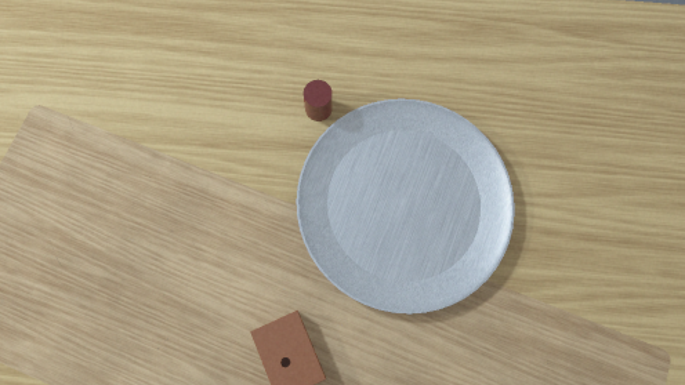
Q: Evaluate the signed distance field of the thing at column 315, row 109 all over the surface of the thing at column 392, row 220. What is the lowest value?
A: about 1 cm
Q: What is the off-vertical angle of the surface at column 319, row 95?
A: about 89 deg
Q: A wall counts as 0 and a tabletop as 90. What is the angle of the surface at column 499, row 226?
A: about 68 deg
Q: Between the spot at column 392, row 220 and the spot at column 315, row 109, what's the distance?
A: about 13 cm
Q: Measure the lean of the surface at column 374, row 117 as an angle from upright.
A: about 70 deg
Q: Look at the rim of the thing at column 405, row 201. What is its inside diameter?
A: about 20 cm
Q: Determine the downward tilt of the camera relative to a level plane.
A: about 78 deg
